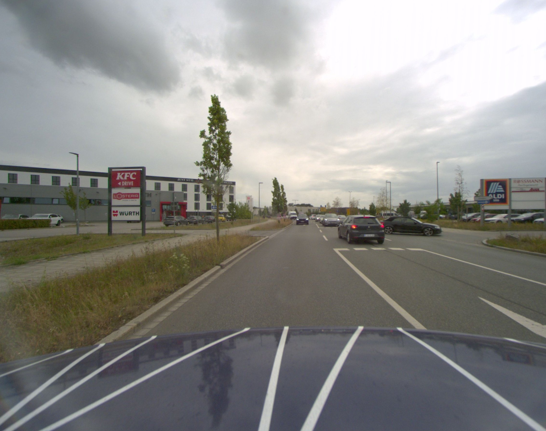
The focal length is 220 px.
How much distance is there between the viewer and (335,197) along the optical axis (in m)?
78.7

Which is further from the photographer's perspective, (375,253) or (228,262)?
(375,253)

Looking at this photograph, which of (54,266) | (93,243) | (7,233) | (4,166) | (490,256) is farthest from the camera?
(4,166)

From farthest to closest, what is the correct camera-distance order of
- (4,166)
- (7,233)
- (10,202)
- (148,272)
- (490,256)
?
(4,166) > (10,202) > (7,233) > (490,256) > (148,272)

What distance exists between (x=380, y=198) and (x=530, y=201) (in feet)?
87.6

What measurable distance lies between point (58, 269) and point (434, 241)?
55.5ft

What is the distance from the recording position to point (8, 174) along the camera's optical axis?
62610mm

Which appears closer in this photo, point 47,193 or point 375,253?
point 375,253

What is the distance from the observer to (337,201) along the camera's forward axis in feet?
255

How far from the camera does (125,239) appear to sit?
1359 cm

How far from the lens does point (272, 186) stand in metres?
31.0

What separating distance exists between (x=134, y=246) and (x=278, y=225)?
15.7 meters

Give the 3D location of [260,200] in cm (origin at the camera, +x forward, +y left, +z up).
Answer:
(3978, 214, 274)

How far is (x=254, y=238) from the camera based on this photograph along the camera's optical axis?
15141mm

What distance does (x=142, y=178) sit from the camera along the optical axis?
14318mm

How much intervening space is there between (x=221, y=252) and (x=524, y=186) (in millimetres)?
26368

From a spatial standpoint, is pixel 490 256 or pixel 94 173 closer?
pixel 490 256

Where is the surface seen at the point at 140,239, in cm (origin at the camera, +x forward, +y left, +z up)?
(1252, 719, -131)

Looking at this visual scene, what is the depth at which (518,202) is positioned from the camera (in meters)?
18.2

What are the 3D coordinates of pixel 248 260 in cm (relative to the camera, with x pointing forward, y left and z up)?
(826, 87, -166)

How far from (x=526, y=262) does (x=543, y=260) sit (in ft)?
3.46

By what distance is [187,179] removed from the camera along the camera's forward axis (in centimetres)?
7932

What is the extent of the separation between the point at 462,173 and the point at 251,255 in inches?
1017
